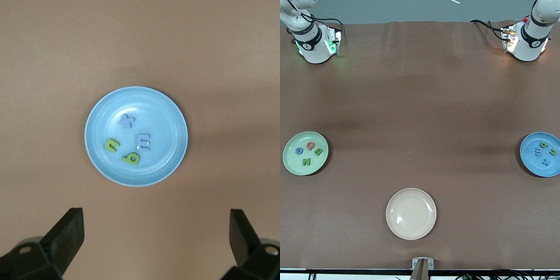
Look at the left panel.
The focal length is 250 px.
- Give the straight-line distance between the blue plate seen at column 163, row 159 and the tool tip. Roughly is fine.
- 35 cm
